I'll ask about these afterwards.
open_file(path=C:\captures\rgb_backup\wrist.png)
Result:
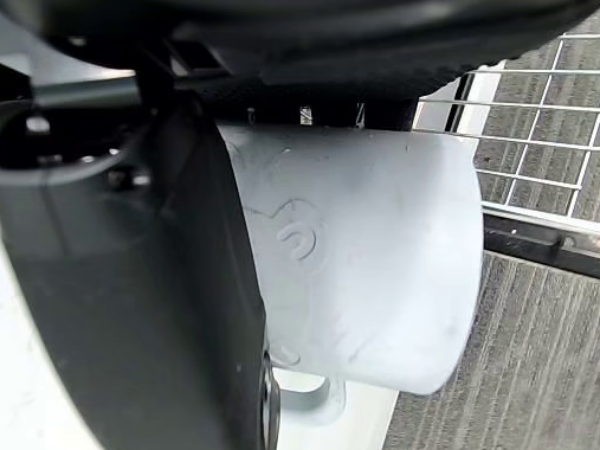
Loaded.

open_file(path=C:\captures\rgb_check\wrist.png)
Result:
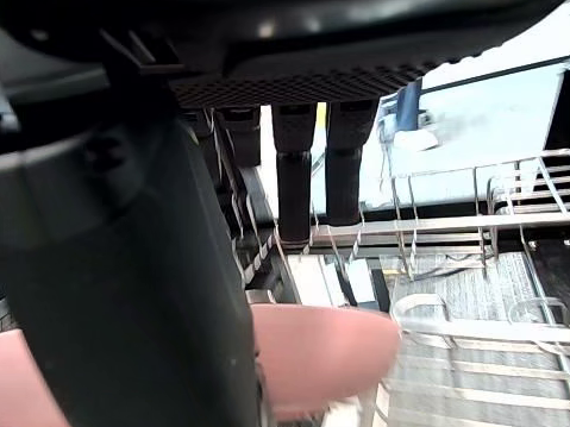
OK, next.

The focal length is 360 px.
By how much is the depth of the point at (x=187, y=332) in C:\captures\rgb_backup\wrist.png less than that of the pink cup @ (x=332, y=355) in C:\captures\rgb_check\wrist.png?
7.9 centimeters
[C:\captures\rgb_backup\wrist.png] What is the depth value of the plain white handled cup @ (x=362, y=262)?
8.8 centimeters
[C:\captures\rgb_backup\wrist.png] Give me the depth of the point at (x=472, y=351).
62.1 centimeters
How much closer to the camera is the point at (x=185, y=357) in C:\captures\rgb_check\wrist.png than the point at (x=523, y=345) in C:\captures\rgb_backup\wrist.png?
51.8 centimeters
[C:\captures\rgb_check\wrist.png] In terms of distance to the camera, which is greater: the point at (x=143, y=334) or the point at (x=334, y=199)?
the point at (x=334, y=199)
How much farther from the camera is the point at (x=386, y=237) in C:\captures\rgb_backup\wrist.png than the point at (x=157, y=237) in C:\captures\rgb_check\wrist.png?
3.7 centimeters
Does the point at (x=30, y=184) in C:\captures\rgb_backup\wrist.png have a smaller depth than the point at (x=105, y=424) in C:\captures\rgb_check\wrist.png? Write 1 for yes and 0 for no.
1
